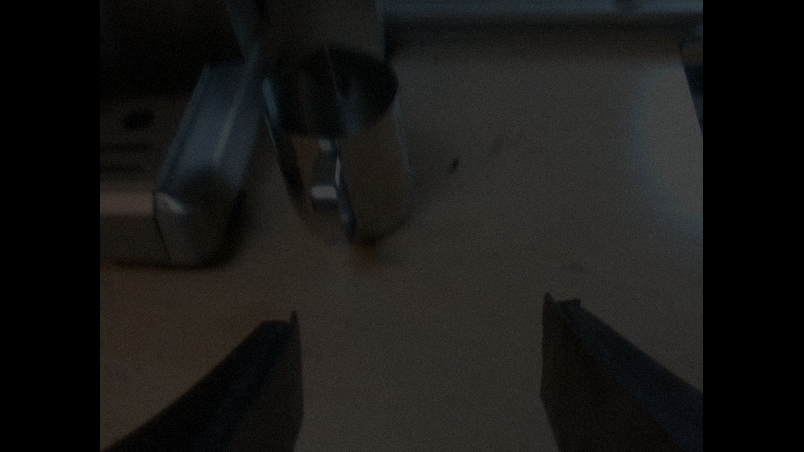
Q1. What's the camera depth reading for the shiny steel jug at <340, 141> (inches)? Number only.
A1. 11.1

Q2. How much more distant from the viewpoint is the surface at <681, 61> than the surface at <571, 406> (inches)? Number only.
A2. 12.7

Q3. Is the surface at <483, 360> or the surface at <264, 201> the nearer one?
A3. surface at <483, 360>

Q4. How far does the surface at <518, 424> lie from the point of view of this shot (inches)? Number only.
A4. 10.8

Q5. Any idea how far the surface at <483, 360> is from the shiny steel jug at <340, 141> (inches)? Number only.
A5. 5.2

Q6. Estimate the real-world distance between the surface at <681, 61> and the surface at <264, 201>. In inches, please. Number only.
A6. 12.6

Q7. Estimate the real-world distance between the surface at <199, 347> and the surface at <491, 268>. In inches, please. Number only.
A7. 6.5

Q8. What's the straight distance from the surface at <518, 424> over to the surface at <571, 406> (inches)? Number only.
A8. 7.1

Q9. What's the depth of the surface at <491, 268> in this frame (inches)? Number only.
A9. 13.0

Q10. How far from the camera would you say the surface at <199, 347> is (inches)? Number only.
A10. 12.3

